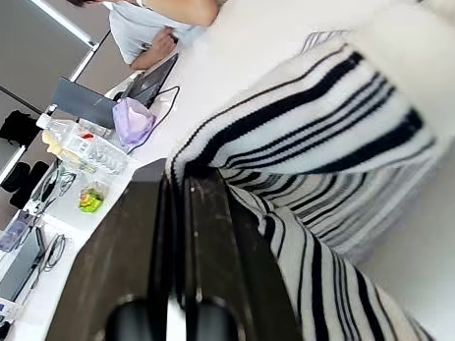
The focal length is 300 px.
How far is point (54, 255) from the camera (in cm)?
79.5
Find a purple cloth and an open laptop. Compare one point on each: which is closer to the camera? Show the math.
Purple cloth: at (132, 119), depth ≈ 74.3 cm
Open laptop: at (88, 102), depth ≈ 89.9 cm
Compare the depths: 74.3 < 89.9
Closer: purple cloth
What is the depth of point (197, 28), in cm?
96.4
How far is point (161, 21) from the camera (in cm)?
104.5
